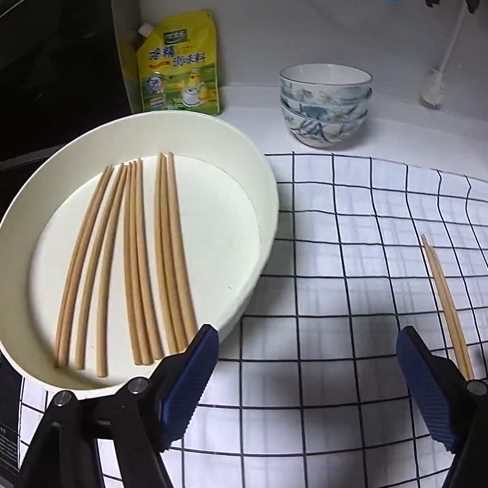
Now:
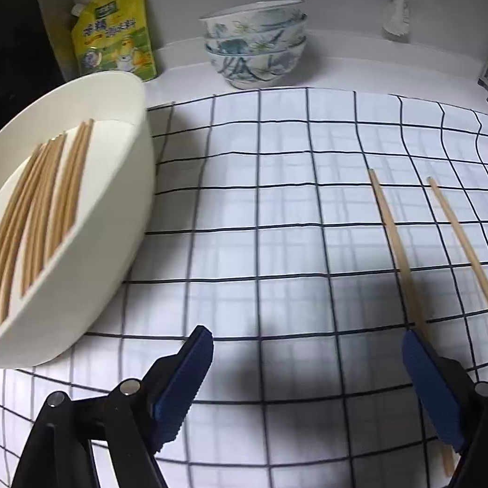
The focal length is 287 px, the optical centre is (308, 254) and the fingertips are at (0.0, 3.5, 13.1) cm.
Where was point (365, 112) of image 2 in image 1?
[414, 183]
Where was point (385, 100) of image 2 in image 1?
[429, 174]
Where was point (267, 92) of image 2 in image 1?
[338, 158]
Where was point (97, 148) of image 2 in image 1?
[185, 184]
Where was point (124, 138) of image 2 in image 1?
[215, 181]
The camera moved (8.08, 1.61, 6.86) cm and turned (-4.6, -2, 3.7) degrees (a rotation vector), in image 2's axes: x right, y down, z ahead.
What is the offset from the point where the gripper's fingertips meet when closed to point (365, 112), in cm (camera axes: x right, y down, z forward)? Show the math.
In image 1: (414, 183)
Lens distortion: large, but it mostly cancels out here
Corrected for the turn = (414, 183) rotated by (4.6, 2, -3.7) degrees = (423, 149)
Parallax in x = 423 - 365 = 58 px
Pixels from centre = 423 - 308 = 115 px
Depth = (focal length × move right - pixels from centre × move ahead) / parallax = (287 × 8.08 - 115 × 6.86) / 58 = (2318.96 - 788.9) / 58 = 1530.06 / 58 = 26.4 cm
Right of the camera ≈ 5.9 cm
Down from the camera ≈ -14.6 cm
Offset = (right, down, depth) - fingertips = (5.9, -14.6, 26.4) - (0.0, 3.5, 13.1) = (5.9, -18.1, 13.3) cm
If I closed now, would that point be between the fingertips? no
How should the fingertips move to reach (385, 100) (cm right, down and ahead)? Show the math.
In image 1: (429, 174)
Lens distortion: too large to triangulate
Estimated depth ≈ 25.0 cm
Right of the camera ≈ 7.7 cm
Down from the camera ≈ -15.4 cm
Offset = (right, down, depth) - fingertips = (7.7, -15.4, 25.0) - (0.0, 3.5, 13.1) = (7.7, -18.9, 11.9) cm
If I closed now, would that point be between the fingertips? no
